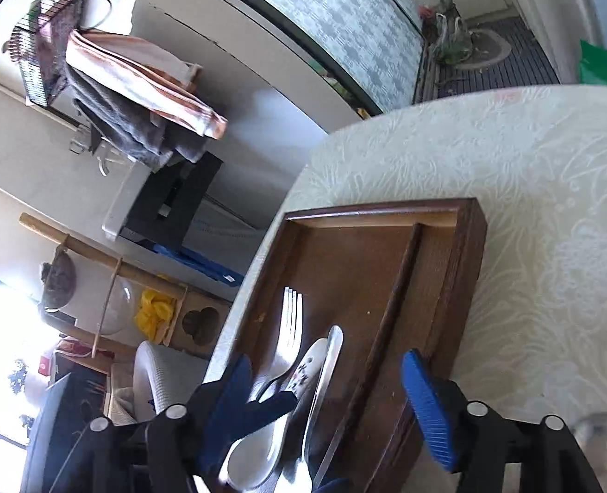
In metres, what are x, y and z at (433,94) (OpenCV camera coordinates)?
(0.565, -0.712, 1.060)

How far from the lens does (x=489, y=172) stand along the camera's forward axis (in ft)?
0.522

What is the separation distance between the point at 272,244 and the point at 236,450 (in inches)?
7.09

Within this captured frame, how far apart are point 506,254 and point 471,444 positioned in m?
0.114

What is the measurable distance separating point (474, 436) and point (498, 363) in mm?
72

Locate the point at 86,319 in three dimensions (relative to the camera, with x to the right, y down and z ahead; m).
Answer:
(-1.073, 0.311, 1.060)

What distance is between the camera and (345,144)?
0.308 meters

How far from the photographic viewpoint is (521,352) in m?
0.101

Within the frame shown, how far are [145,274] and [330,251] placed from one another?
3.421 feet

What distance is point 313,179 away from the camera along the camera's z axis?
1.052 ft

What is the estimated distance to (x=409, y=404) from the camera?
10.9 centimetres

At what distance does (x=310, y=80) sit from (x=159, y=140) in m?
0.354

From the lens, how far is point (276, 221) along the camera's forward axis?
339 mm

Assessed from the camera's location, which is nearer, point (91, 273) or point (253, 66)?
point (253, 66)

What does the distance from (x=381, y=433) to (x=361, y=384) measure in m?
0.031

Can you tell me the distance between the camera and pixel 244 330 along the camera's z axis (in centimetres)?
23.8

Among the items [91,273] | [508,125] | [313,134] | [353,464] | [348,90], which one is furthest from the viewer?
[91,273]

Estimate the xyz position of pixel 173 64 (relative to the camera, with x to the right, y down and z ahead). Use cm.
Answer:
(-24.4, -34.3, 40.6)

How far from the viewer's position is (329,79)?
69.5 centimetres

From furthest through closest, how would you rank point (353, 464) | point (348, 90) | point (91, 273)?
point (91, 273), point (348, 90), point (353, 464)

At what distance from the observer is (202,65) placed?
18.60 inches

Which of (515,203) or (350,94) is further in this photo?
(350,94)

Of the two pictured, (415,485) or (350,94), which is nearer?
(415,485)
